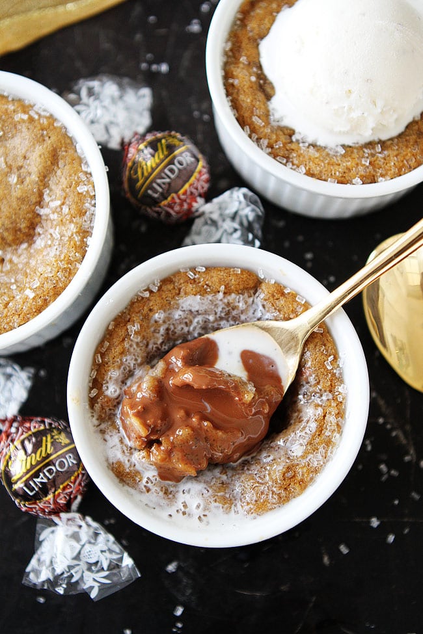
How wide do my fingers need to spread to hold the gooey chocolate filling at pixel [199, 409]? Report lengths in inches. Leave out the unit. 1.8
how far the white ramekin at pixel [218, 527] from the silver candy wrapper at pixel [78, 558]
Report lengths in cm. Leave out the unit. 6.1
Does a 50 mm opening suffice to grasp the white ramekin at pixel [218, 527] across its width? No
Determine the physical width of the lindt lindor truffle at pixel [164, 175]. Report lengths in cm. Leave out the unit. 2.7
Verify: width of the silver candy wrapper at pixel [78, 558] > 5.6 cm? No
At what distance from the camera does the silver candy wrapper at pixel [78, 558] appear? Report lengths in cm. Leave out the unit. 29.0
